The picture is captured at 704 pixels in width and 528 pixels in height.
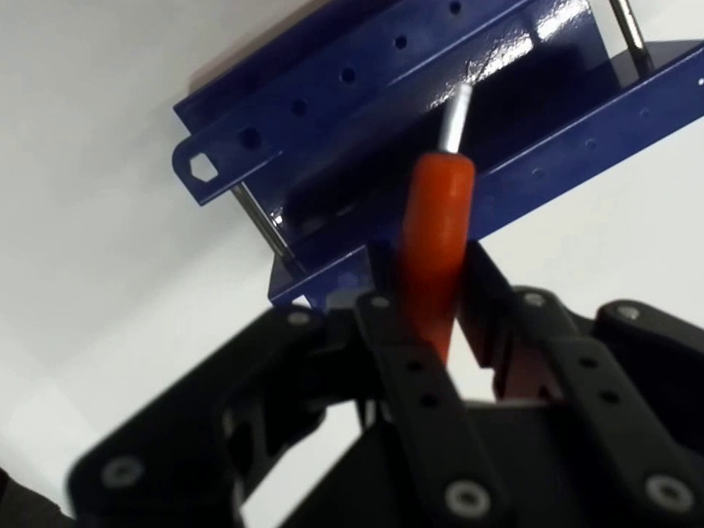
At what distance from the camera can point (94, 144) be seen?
321 mm

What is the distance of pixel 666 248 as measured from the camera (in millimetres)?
395

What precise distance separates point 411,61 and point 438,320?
15.6 centimetres

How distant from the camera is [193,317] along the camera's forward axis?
372mm

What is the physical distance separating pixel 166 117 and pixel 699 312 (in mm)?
410

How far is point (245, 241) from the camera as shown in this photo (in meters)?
0.357

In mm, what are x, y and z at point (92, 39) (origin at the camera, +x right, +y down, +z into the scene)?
(-145, -125, 298)

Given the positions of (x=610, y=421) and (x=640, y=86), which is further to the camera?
(x=640, y=86)

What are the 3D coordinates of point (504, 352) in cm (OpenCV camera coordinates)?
(3.5, 2.0, 12.4)

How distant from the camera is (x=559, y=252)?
388 millimetres

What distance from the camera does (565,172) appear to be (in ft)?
0.943

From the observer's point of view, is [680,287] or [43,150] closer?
[43,150]

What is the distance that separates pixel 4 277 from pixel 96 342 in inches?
2.79

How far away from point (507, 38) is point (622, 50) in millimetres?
76

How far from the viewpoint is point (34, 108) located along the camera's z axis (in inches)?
12.16

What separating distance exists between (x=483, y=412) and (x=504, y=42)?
0.264 meters

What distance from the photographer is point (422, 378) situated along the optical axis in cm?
9.3

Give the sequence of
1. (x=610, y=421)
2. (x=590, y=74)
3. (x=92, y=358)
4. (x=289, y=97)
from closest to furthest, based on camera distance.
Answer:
(x=610, y=421)
(x=289, y=97)
(x=590, y=74)
(x=92, y=358)

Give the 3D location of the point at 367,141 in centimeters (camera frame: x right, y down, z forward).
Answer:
(0.9, -7.2, 31.7)

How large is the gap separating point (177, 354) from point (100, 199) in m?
0.120

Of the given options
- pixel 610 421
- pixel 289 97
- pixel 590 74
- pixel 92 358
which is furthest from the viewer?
pixel 92 358

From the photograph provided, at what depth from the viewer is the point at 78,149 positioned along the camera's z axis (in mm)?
321

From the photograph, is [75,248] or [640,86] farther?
[75,248]
